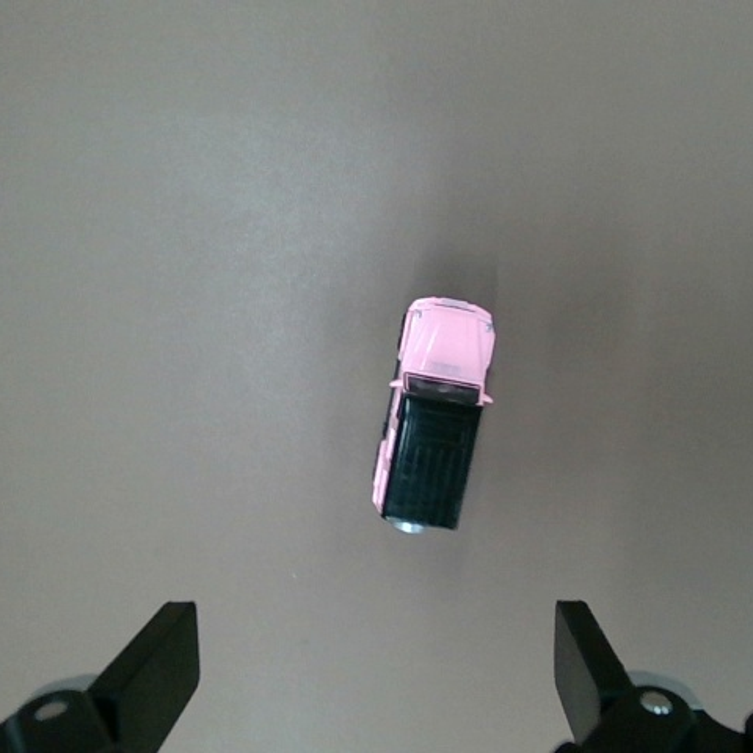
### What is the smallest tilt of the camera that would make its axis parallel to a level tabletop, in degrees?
80 deg

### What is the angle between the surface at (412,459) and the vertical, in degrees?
86 deg

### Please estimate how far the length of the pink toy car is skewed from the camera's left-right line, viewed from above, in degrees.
78 deg

